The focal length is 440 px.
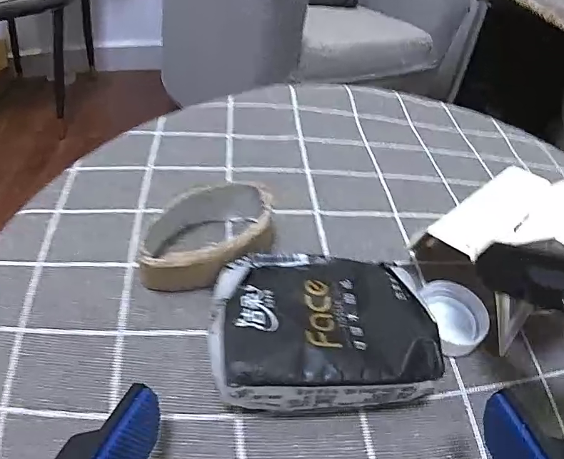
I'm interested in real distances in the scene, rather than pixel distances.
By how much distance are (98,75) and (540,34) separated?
5.134ft

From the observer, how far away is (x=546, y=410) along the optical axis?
0.452ft

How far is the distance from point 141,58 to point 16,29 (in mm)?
503

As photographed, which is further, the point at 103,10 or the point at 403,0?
the point at 103,10

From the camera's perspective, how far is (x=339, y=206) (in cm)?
21.0

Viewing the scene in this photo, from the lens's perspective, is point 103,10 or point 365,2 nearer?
point 365,2

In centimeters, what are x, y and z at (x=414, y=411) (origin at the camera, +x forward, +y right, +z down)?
(13.6, 4.5, 6.2)

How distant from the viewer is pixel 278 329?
0.425ft

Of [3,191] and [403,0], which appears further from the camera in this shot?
[403,0]

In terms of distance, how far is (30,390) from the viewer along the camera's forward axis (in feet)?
0.404

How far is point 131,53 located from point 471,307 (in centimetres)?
158.1

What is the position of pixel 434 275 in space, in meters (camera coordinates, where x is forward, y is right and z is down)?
(0.185, 0.067, 0.020)

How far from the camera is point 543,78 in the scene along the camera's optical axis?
4.383 ft

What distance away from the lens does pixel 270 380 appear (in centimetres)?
11.8

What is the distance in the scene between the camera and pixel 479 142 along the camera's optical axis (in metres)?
0.286

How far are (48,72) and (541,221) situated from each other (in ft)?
5.663

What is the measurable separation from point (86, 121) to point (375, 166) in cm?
120.0

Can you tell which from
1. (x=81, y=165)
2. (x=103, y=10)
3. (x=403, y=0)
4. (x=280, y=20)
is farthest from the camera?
(x=103, y=10)

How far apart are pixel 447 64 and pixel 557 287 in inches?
57.69

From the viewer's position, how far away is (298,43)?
78.2 centimetres

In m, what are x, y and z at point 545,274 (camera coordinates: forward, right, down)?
(0.112, 0.077, 0.012)

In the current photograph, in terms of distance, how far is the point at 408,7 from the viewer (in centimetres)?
107.2

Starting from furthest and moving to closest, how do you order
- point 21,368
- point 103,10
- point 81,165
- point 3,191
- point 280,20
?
point 103,10
point 3,191
point 280,20
point 81,165
point 21,368
